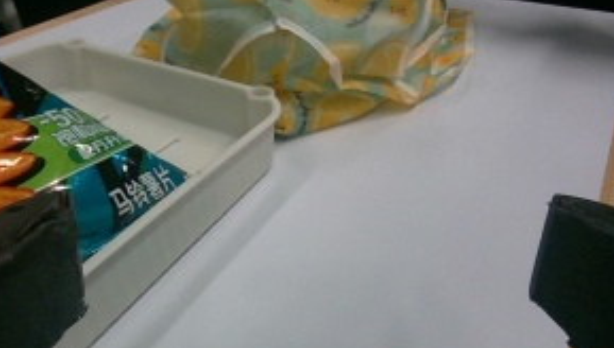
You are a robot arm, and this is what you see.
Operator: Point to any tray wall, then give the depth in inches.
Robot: <185, 194>, 8 inches
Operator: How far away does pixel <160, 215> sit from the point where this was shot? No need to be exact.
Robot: 8 inches
